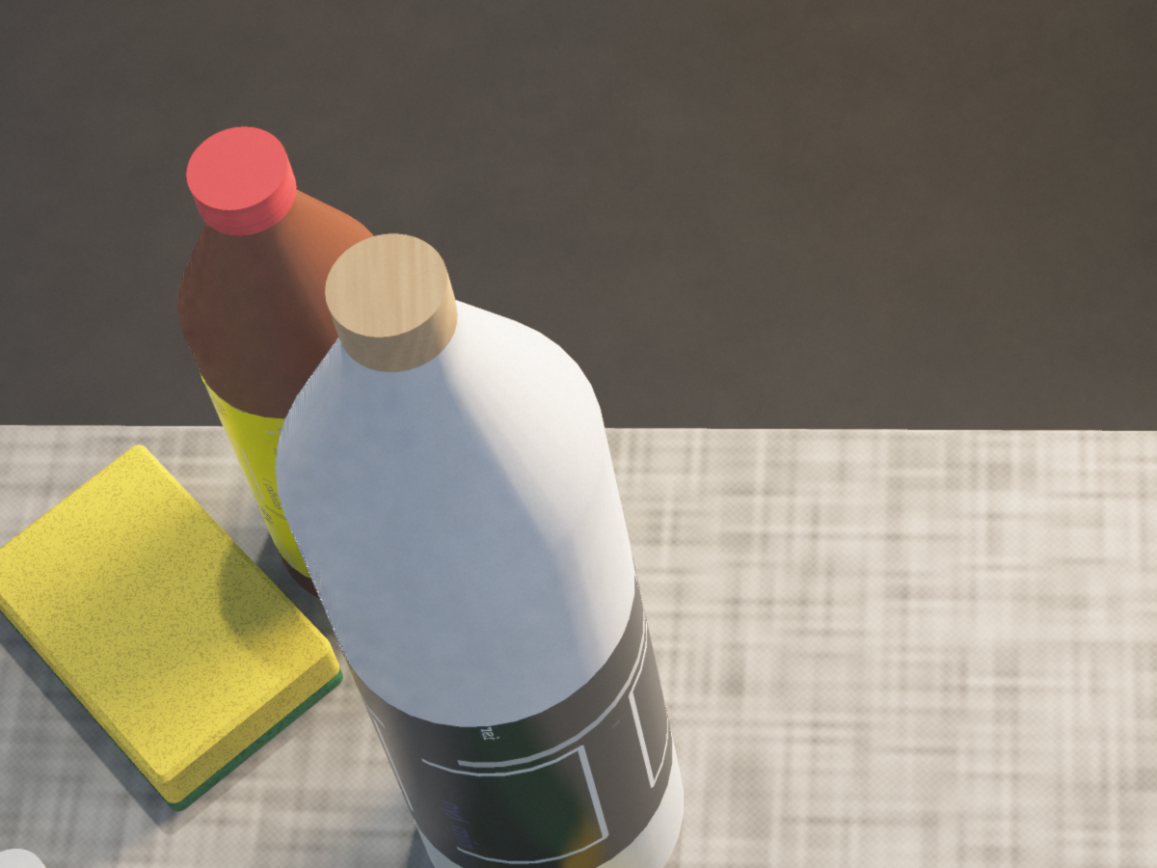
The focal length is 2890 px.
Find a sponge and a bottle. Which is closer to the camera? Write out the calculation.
Sponge: at (162, 627), depth ≈ 98.6 cm
Bottle: at (479, 574), depth ≈ 74.0 cm
Compare the depths: 74.0 < 98.6
Closer: bottle
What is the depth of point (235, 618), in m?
0.984
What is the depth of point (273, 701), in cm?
97.1
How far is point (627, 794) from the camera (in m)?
0.883
